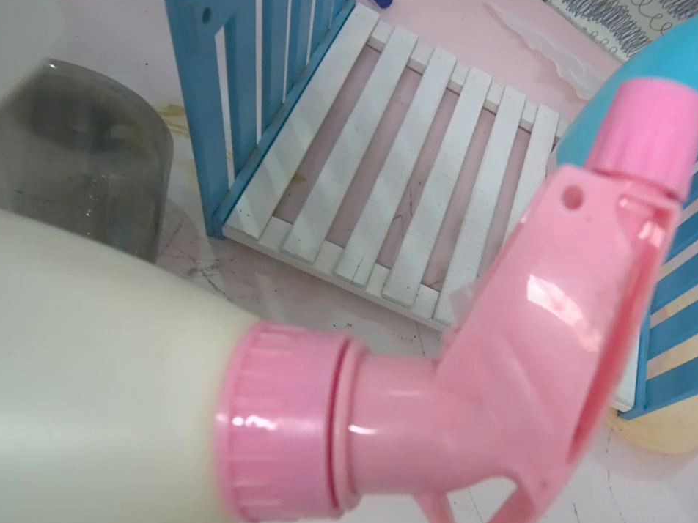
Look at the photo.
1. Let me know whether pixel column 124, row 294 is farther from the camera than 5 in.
no
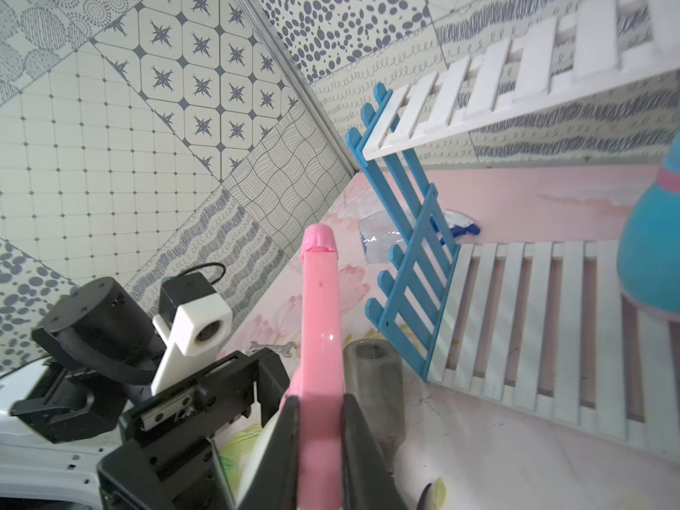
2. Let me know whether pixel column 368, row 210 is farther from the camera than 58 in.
no
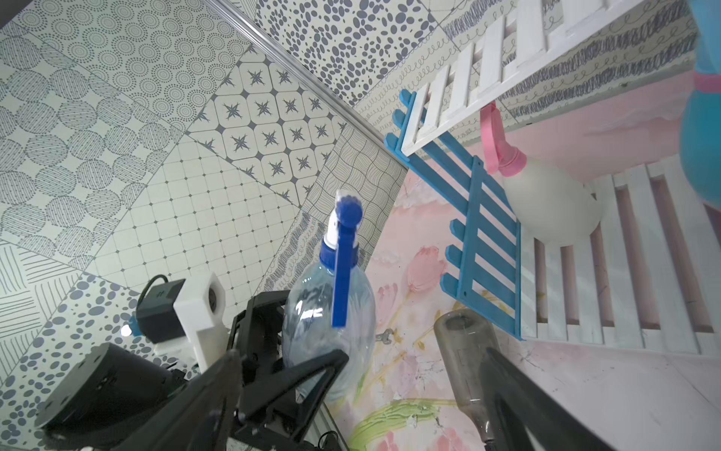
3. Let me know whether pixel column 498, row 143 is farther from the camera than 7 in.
yes
